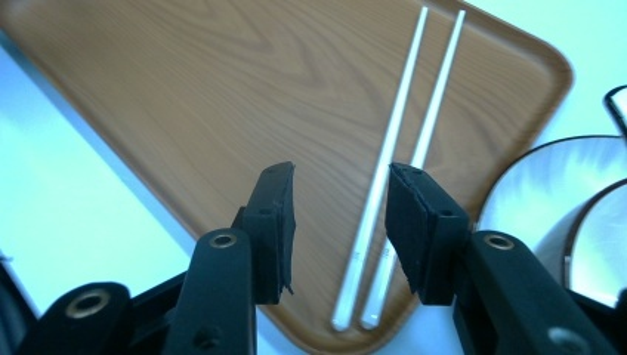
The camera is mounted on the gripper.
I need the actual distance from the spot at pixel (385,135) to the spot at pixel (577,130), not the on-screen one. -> 5.1 in
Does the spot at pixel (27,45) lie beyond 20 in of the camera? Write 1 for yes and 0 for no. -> 0
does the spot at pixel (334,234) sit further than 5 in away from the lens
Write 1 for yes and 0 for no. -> 1
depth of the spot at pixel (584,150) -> 6.8 in
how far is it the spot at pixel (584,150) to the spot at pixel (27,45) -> 14.8 in
